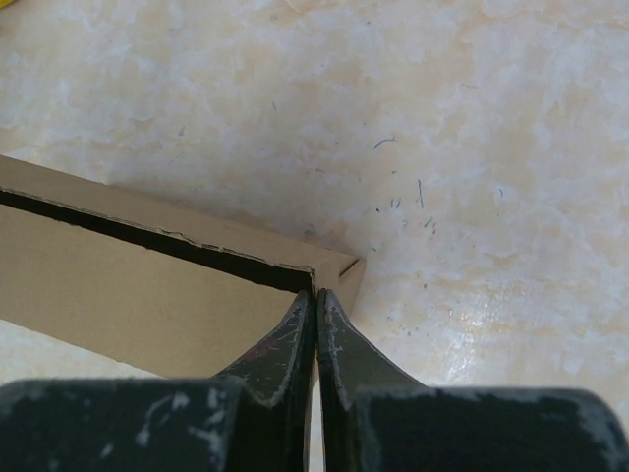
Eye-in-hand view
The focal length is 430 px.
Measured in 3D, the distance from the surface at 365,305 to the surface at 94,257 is 23 centimeters.
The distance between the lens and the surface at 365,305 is 37 centimeters.
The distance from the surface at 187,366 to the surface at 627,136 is 37 centimeters.
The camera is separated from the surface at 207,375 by 20 centimeters.
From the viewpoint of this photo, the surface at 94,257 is 20 centimeters away.
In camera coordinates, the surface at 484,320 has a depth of 35 centimeters.
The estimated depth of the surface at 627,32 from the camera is 34 centimeters.
